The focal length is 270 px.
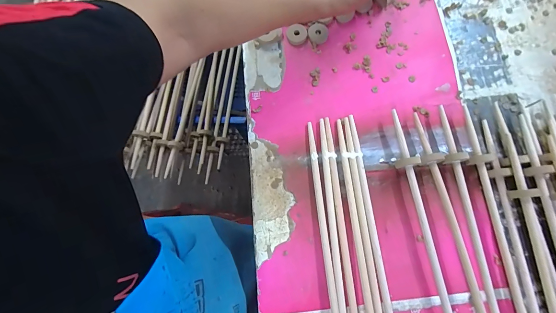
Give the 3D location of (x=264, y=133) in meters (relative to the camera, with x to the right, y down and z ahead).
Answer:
(-0.019, -0.037, 0.429)

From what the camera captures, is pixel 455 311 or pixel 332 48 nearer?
pixel 455 311

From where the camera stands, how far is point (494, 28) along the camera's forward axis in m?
0.447

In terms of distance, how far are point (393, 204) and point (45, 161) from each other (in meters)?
0.389

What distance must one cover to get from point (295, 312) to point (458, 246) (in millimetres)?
248

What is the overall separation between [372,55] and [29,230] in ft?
1.517

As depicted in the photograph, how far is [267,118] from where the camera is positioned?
434mm

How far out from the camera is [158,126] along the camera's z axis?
0.678 metres

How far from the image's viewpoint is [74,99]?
0.188 m

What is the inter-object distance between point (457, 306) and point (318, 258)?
19.8cm

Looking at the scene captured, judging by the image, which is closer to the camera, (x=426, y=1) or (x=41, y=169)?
(x=41, y=169)

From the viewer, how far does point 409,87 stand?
432 millimetres

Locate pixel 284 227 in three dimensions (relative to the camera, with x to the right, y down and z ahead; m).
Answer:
(0.011, 0.101, 0.396)

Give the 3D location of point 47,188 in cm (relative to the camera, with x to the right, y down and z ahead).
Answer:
(-14.1, 2.0, 17.7)

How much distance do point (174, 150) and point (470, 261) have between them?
601mm

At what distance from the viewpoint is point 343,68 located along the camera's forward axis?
17.58 inches

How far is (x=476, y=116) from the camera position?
41.5 cm

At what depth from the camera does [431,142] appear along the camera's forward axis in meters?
0.408

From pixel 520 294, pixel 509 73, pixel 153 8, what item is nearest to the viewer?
pixel 153 8

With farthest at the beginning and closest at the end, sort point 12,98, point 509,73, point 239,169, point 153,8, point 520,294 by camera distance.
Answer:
point 239,169
point 509,73
point 520,294
point 153,8
point 12,98

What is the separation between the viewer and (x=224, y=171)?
109.0 centimetres

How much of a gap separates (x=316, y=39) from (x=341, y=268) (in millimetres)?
364

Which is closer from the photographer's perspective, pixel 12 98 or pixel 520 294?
pixel 12 98
